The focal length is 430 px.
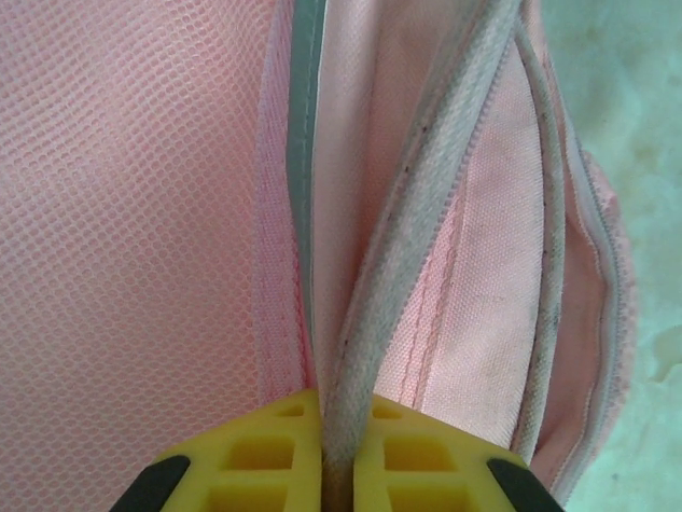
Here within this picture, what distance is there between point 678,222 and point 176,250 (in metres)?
0.319

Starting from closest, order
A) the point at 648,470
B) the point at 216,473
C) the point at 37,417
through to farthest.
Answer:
the point at 216,473 < the point at 37,417 < the point at 648,470

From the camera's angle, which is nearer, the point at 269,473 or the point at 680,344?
the point at 269,473

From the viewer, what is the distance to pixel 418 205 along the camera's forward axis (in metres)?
0.070

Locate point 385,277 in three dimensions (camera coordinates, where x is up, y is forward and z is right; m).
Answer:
(-0.004, 0.069, 0.007)

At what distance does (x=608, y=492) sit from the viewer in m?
0.243

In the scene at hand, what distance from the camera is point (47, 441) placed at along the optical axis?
0.108 m

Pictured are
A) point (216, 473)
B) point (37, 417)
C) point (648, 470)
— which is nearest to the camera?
point (216, 473)

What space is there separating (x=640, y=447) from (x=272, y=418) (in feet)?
0.904

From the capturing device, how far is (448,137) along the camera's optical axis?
0.232ft

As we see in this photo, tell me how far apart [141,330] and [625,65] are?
32.7 cm

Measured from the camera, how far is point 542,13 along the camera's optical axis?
0.840 ft

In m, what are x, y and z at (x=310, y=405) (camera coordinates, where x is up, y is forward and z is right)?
(-0.029, 0.083, -0.006)

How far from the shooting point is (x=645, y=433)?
0.844 feet

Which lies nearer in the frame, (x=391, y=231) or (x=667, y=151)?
(x=391, y=231)

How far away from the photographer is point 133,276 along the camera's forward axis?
4.67 inches

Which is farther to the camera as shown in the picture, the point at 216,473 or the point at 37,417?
the point at 37,417

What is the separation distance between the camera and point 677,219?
0.935ft

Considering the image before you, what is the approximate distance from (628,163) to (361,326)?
11.09 inches

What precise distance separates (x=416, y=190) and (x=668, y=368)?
29.1 cm

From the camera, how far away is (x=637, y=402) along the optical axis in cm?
25.7

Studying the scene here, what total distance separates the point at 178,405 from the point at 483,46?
116mm

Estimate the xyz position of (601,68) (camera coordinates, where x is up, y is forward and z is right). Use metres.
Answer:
(0.120, 0.272, 0.167)
